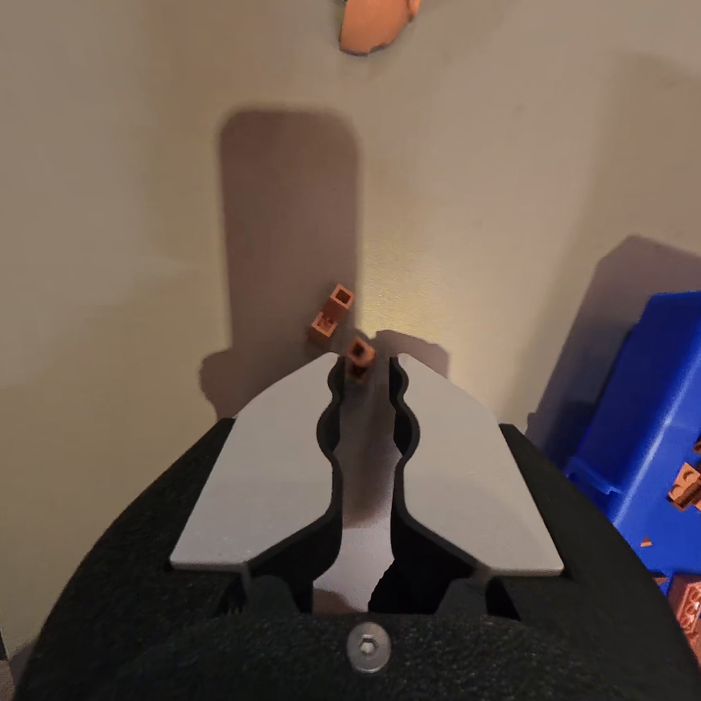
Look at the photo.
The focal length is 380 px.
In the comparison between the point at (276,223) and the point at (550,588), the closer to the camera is the point at (550,588).
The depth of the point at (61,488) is 16.0 cm.
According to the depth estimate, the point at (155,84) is 13.6 cm from the camera.
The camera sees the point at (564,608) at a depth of 5.3 cm.
